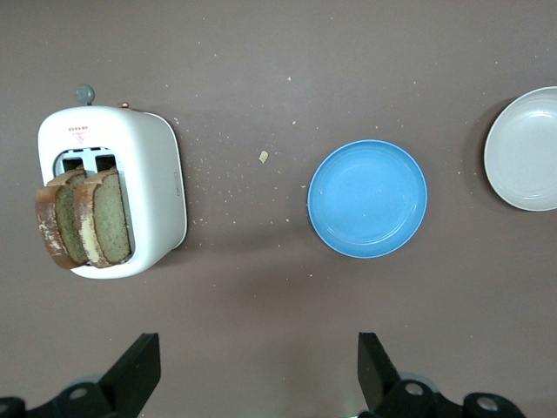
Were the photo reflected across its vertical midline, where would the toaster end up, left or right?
right
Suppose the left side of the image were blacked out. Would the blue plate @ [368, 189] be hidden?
no
